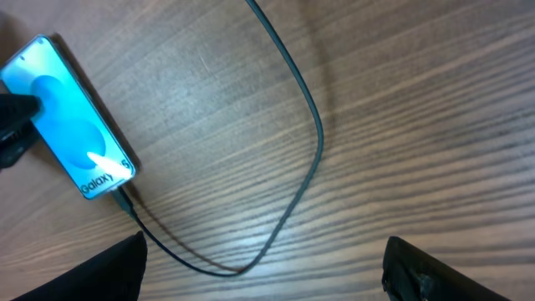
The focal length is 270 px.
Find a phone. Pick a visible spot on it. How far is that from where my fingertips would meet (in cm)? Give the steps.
Where the fingertips would meet: at (264, 249), depth ≈ 9.5 cm
Phone: at (38, 73), depth ≈ 24.6 cm
Ahead = object depth − fingertip depth = 24.6 − 9.5 = 15.1 cm
Right of the fingertips ≈ -20.8 cm
Down from the fingertips ≈ -10.4 cm
Total distance = √(ahead² + right² + down²) = √(15.1² + (-20.8)² + (-10.4)²) = 27.7 cm
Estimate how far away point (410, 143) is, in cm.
17.0
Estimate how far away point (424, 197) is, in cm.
17.8
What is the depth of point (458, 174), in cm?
16.6
